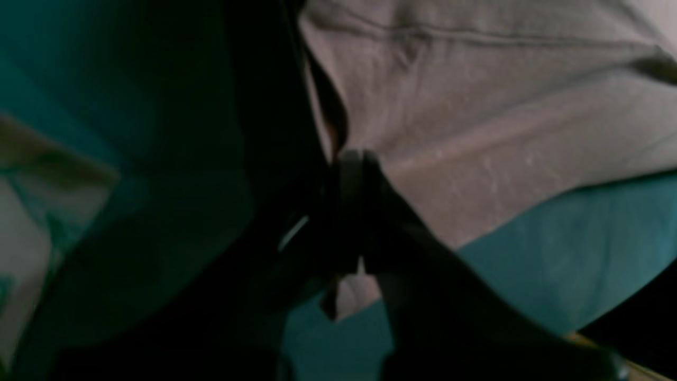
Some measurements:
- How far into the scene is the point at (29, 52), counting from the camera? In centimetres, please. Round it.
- 8 cm
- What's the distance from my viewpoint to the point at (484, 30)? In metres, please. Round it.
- 0.14 m
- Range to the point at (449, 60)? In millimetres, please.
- 138 mm
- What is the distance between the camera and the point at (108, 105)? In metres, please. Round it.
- 0.09 m
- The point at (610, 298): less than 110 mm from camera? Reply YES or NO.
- NO
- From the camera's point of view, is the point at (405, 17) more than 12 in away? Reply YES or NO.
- NO
